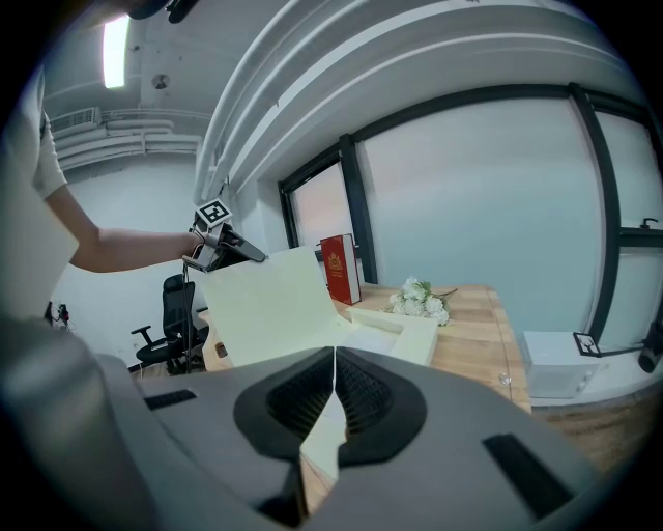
Could you estimate how far pixel (358, 221) is from the camera? No need to be exact.

109 centimeters

How far is pixel (274, 168) from me, looking through this camera? No need to be exact.

126 centimeters

What distance is the raised cover at (270, 302) from the camera at? No need to be exact.

36 centimeters

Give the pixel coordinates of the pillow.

not in frame

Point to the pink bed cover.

not in view

